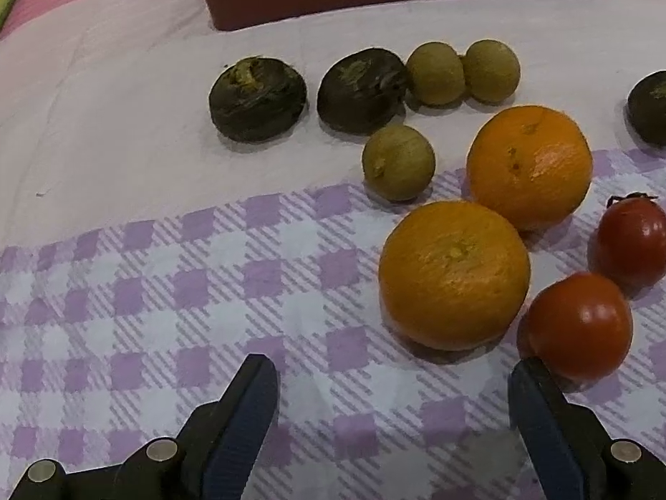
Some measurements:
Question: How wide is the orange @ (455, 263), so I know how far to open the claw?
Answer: ~3.9 cm

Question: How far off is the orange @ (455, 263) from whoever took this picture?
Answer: ~10.8 cm

